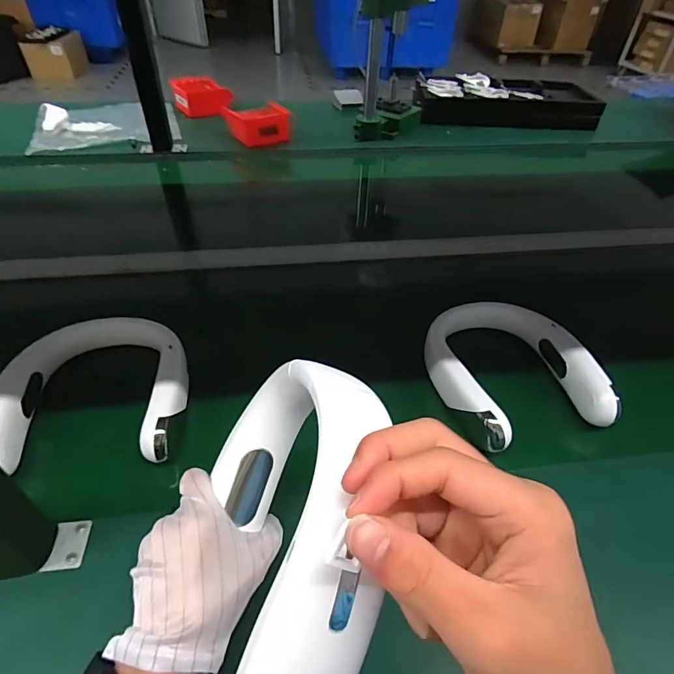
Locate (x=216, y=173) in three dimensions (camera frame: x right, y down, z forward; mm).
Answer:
(-296, -401, 1079)

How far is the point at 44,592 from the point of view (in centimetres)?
36.3

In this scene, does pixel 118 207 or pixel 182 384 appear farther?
pixel 118 207

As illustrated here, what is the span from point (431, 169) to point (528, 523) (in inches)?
48.21

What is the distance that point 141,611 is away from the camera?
284mm

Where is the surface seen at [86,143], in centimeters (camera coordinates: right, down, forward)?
(-56.8, -44.0, 100.1)

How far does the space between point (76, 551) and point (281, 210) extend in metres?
0.998

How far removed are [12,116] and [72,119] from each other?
0.940 m

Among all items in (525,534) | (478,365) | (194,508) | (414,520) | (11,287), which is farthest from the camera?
(11,287)

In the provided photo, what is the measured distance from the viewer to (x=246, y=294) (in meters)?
1.235

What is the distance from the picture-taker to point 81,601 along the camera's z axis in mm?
366

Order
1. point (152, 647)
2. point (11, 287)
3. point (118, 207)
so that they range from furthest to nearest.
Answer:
point (118, 207), point (11, 287), point (152, 647)

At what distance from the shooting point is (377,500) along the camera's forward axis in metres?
0.163

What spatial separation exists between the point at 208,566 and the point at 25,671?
185mm

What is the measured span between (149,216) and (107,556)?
93.4cm

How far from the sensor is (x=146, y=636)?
0.270 metres

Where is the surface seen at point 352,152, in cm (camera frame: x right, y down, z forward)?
(3.9, -46.9, 112.1)

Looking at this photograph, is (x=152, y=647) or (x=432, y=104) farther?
(x=432, y=104)

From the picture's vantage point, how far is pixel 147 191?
1.068m

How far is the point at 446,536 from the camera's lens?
0.190 m

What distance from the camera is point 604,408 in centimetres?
48.6

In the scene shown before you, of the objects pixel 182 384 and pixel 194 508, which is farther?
pixel 182 384
